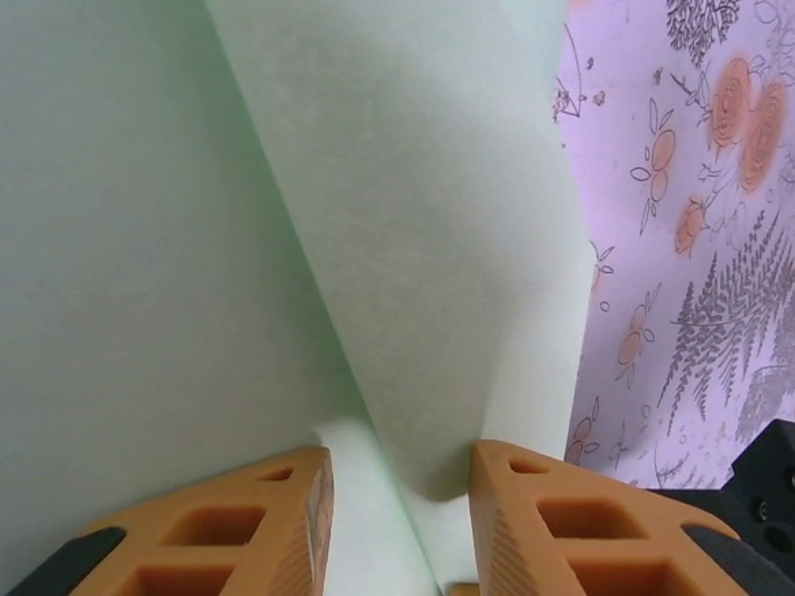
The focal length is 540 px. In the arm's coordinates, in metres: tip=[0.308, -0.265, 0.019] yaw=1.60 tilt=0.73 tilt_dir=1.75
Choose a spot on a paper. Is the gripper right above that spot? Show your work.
Paper: at (409, 215)
Going straight down, the gripper lands at: (381, 455)
Gap right in the image: about 0.002 m
Gap up in the image: about 0.046 m
Image right, in the arm's axes = (cos(yaw), sin(yaw)) = (cos(1.60), sin(1.60)) = (-0.029, 1.000)
Image up, in the arm's axes = (-sin(yaw), cos(yaw)) = (-1.000, -0.029)
Move = gap right * image right + gap up * image up = 0.002 * (-0.029, 1.000) + 0.046 * (-1.000, -0.029) = (-0.046, 0.001) m
Target = tip + move = (0.308, -0.265) + (-0.046, 0.001) = (0.262, -0.264) m
Length of the move = sqrt((-0.046)^2 + 0.001^2) = 0.046 m
Lined up (within 0.02 m)? 0.046 >= 0.02, so no
